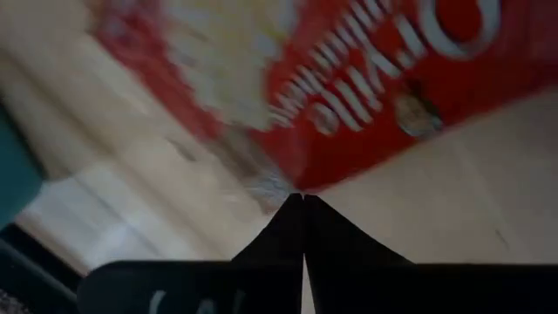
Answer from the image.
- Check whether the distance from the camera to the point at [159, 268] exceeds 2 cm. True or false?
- True.
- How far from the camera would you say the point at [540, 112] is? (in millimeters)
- I'd say 77 mm.
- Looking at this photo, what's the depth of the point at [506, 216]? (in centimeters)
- I'd say 9.8 cm.
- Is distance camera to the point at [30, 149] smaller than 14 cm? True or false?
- False.
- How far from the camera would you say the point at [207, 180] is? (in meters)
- I'd say 0.145 m.
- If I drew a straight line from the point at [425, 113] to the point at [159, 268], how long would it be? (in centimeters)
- Looks like 8.0 cm.
